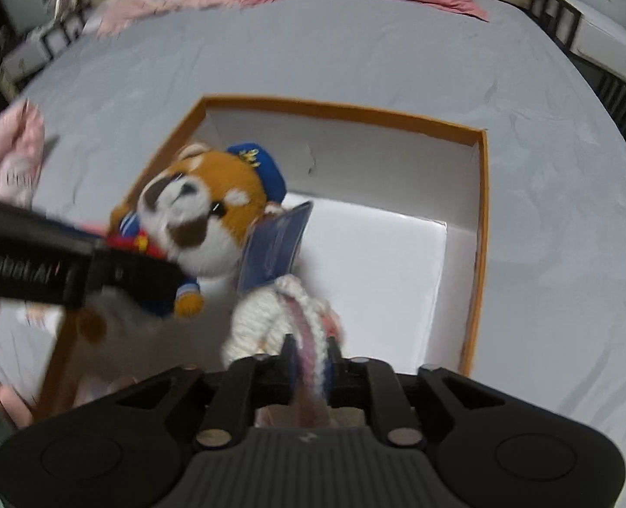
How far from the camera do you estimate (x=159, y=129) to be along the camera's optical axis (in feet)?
1.363

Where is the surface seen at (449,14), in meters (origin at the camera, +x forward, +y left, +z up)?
(0.599, -0.338, 0.596)

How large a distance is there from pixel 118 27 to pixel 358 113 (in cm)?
116.6

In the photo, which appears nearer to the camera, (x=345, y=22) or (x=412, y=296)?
(x=412, y=296)

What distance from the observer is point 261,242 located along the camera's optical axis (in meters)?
0.163

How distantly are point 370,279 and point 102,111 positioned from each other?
57.0cm

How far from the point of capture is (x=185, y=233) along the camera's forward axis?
0.483 ft

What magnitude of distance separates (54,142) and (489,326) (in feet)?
2.418

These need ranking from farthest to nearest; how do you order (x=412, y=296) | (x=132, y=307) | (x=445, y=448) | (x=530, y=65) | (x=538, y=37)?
(x=538, y=37), (x=530, y=65), (x=412, y=296), (x=132, y=307), (x=445, y=448)

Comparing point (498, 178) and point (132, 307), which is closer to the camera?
point (132, 307)

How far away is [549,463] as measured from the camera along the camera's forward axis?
0.131ft

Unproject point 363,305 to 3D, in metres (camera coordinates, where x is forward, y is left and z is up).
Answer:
(0.257, -0.040, -0.041)

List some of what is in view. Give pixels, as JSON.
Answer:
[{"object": "white knitted toy", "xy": [272, 317]}, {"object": "paper tag", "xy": [276, 247]}]

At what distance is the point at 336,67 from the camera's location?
1.487 ft

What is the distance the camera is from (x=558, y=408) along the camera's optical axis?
0.650ft

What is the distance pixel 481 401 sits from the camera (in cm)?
6.9

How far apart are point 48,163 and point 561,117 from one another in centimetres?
87.9

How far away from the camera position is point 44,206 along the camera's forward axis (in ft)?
1.224
